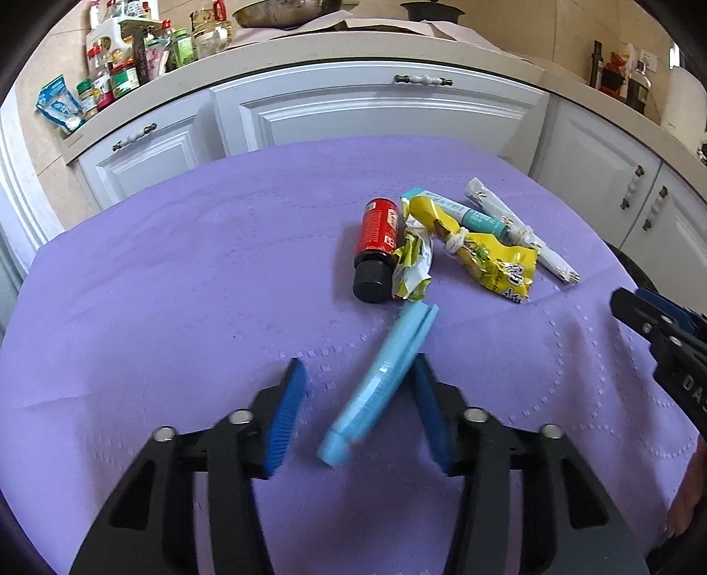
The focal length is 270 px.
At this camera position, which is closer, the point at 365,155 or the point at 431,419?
the point at 431,419

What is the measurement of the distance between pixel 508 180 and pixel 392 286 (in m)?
0.213

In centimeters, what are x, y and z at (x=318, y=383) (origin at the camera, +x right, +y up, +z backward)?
(-1.7, -3.9, -11.7)

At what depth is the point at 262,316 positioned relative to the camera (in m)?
0.141

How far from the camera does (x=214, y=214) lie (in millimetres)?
208

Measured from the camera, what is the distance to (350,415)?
95mm

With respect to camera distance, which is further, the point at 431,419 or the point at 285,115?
the point at 285,115

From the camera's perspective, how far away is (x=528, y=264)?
0.140 m

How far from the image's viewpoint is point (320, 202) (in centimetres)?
20.8

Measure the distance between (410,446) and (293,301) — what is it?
0.314 ft

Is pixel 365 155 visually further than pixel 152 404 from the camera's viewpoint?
Yes

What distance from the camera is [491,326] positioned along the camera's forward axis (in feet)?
0.434

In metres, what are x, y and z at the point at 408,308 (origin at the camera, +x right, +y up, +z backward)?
(0.024, -0.006, -0.126)

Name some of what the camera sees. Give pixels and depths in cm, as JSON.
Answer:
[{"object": "crumpled yellow-white wrapper", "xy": [412, 266], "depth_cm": 12.7}, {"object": "purple tablecloth", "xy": [176, 275], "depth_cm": 16.4}, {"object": "teal tube", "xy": [467, 217], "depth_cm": 17.7}, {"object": "tied white paper roll", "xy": [518, 229], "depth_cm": 16.9}, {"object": "light blue tube", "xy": [376, 386], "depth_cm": 10.2}, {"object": "knotted yellow wrapper", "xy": [487, 256], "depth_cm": 14.0}]

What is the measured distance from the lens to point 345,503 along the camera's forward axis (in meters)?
0.083

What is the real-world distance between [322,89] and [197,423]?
511 millimetres

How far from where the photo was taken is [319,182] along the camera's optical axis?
0.759 feet
